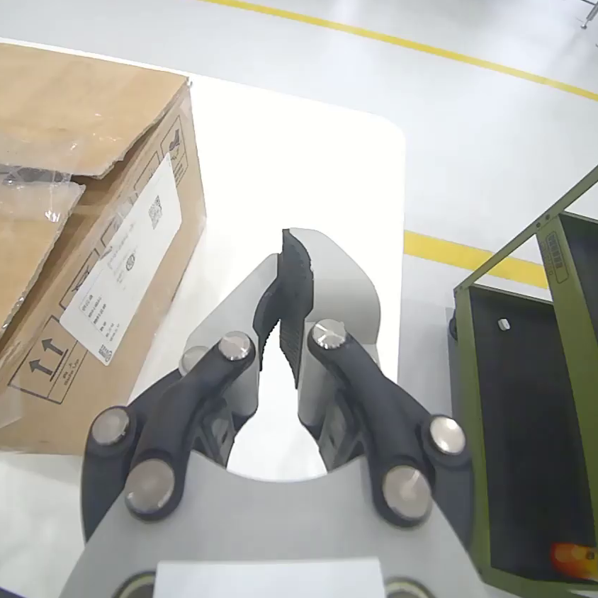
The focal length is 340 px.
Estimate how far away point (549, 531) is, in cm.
65.2
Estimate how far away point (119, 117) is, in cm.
20.4
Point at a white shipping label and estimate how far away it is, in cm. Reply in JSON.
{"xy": [102, 309], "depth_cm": 20.5}
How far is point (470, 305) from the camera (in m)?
0.89
